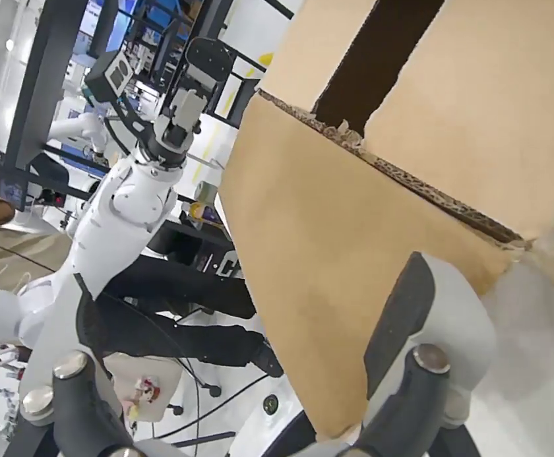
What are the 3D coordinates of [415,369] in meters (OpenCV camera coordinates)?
(0.032, 0.033, 0.074)

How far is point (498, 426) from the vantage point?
218mm

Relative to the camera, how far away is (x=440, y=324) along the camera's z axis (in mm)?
80

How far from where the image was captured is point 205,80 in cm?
42.2

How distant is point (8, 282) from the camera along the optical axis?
819mm

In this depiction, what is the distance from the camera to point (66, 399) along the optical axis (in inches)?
2.77

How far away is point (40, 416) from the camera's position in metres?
0.071

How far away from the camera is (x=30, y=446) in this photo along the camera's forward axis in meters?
0.069

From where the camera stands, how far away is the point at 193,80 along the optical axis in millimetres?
416

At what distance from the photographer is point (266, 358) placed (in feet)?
4.149

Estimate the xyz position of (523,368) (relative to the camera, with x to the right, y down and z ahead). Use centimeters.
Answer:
(16.8, 9.6, 21.8)
